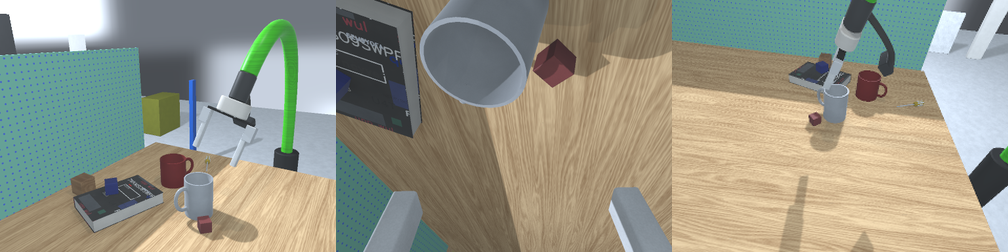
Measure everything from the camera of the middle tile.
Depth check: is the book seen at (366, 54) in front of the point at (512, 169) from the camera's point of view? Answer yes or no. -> yes
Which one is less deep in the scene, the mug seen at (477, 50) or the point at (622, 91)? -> the mug seen at (477, 50)
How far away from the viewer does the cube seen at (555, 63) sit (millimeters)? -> ~241 mm
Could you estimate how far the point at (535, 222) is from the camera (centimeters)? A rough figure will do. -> ~69 cm
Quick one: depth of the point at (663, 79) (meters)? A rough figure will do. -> ~0.26 m
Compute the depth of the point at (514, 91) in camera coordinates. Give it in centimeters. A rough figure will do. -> ~19 cm
